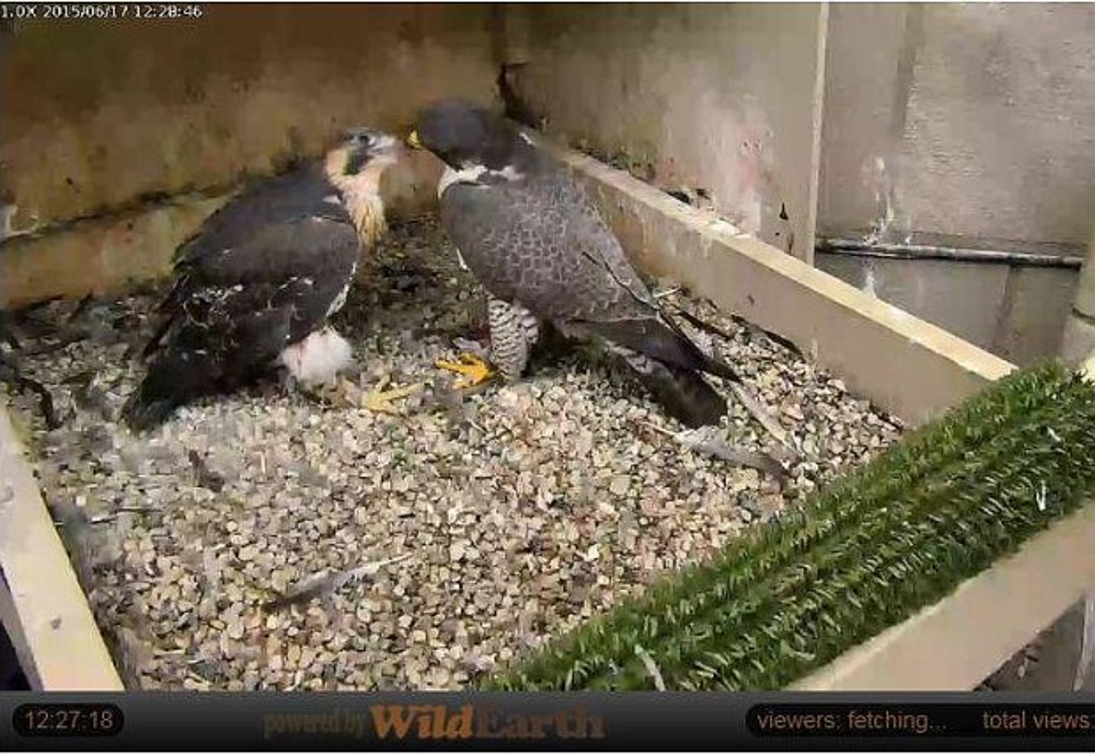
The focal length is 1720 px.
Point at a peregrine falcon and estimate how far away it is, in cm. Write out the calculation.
Pixel: (553, 263)
Edge pixels: (419, 119), (702, 422)
Span in pixels = √((702 - 419)² + (422 - 119)²) = 415 px
True span ≈ 41.9 cm
Depth = focal length × true span / span in pixels = 1720 × 41.9 / 415 = 173.7 cm
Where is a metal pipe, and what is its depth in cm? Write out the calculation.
Pixel: (945, 253)
Edge pixels: (818, 246), (1083, 260)
Span in pixels = √((1083 - 818)² + (260 - 246)²) = 265 px
True span ≈ 32.0 cm
Depth = focal length × true span / span in pixels = 1720 × 32.0 / 265 = 207.7 cm
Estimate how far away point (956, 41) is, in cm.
193.0
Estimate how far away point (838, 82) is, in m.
2.000
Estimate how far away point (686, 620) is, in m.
1.371
